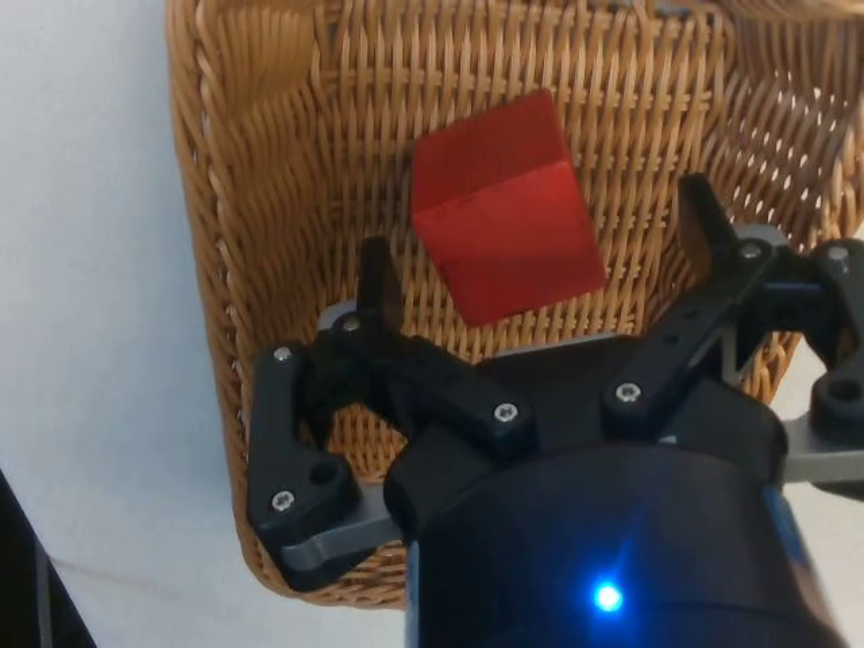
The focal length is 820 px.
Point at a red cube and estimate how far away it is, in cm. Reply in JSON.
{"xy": [500, 215], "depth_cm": 24.3}
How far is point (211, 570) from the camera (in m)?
0.48
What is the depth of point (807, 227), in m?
0.25
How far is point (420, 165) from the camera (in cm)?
26.6
